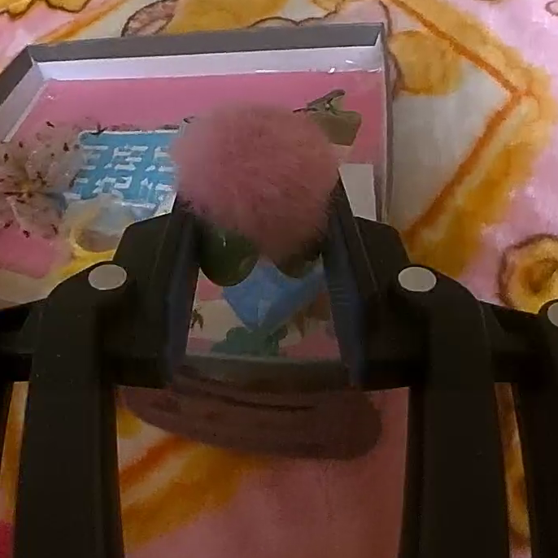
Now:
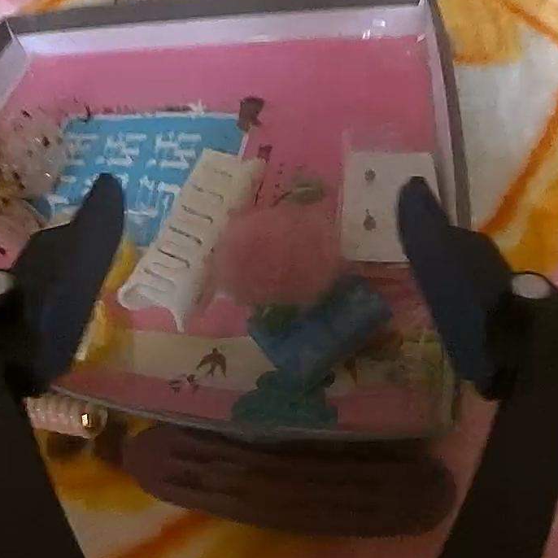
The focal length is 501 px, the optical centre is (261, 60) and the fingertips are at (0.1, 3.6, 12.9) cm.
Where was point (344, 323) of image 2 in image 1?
[297, 290]
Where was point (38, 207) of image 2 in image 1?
[57, 200]
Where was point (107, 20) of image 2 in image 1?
[116, 53]
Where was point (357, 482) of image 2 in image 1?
[299, 409]
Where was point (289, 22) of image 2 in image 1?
[270, 58]
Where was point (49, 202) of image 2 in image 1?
[65, 197]
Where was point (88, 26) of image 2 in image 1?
[98, 57]
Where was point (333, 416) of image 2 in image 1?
[284, 359]
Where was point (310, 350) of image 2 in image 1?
[269, 310]
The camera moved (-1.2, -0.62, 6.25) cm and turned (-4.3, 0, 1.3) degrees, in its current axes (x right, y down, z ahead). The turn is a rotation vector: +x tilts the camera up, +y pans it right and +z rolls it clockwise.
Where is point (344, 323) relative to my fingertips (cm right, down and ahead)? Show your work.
Same point in image 1: (297, 290)
Lens distortion: too large to triangulate
Depth ~ 14.9 cm
Right of the camera ~ 2.8 cm
Down from the camera ~ 8.8 cm
From the fingertips = (right, down, depth) - fingertips = (2.8, 8.8, 14.9) - (0.1, 3.6, 12.9) = (2.7, 5.2, 2.0) cm
Is that point where the fingertips would close? no
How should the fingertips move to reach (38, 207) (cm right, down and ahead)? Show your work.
Same point in image 1: (57, 200)
Lens distortion: noticeable, but triangulation still works here
Without the rotation = (57, 200) rotated by (4.3, 0, -1.3) degrees = (63, 165)
Disparity in y = 165 - 207 = -42 px
Pixels from centre = 165 - 60 = 105 px
Depth = (focal length * move down - pixels from centre * move ahead) / disparity = (501 * (-0.62) - 105 * 6.25) / (-42) = (-310.62 - 656.25) / (-42) = -966.87 / (-42) = 23.0 cm
Right of the camera ~ -11.4 cm
Down from the camera ~ 7.6 cm
From the fingertips = (right, down, depth) - fingertips = (-11.4, 7.6, 23.0) - (0.1, 3.6, 12.9) = (-11.5, 4.0, 10.1) cm
Is that point where the fingertips would close? no
